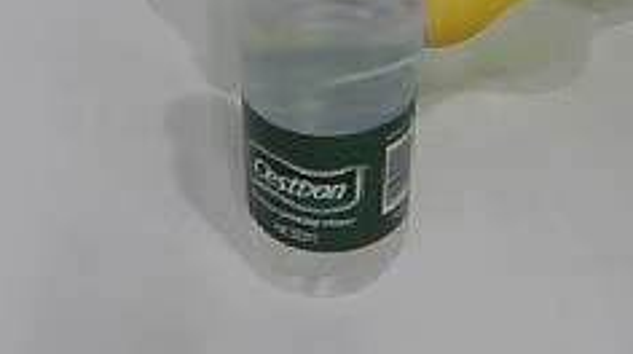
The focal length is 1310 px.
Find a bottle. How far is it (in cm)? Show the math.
Location: (333, 28)
Endpoints: (240, 37), (422, 37)
Span in pixels = 422 - 240 = 182 px
True span ~ 5.7 cm
Distance = focal length * true span / span in pixels = 1310 * 5.7 / 182 = 41.0 cm
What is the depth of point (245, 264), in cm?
48.8
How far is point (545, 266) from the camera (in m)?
0.481
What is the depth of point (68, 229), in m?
0.505
